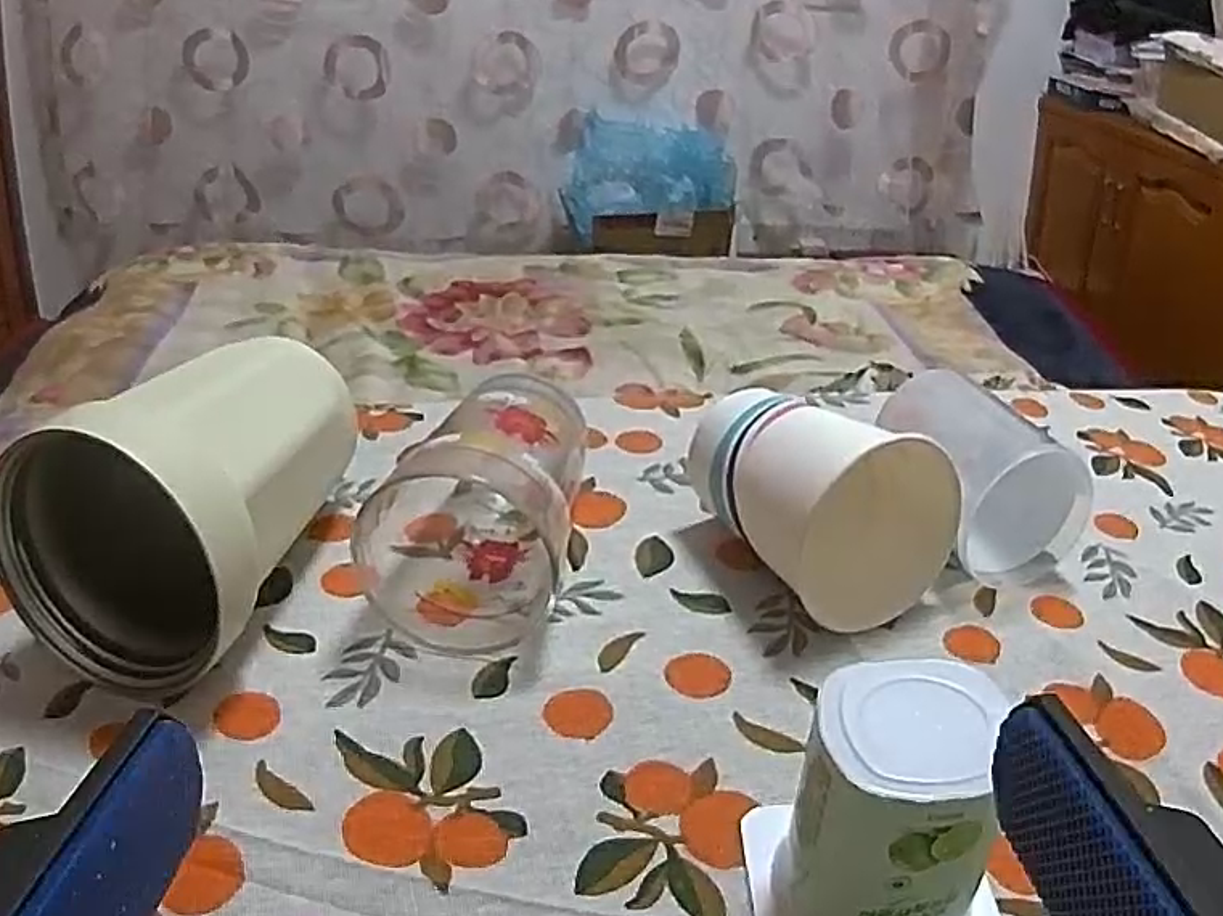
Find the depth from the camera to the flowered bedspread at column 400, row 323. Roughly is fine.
I'd say 131 centimeters.
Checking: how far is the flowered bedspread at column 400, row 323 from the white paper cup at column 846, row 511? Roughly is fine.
Somewhere around 108 centimeters.
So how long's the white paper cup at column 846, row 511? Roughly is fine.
close to 10 centimeters
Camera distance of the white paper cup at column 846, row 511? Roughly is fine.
Somewhere near 30 centimeters.
